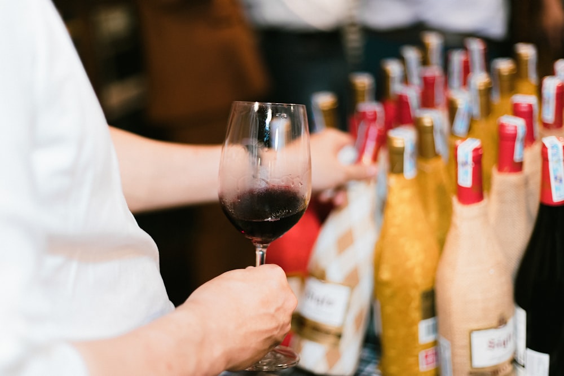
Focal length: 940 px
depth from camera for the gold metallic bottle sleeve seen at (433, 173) 106.8 cm
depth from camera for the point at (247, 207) 89.1 cm
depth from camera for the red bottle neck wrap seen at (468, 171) 89.7 cm
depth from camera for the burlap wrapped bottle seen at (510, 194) 97.4 cm
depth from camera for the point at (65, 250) 75.1 cm
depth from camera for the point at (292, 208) 89.4 cm
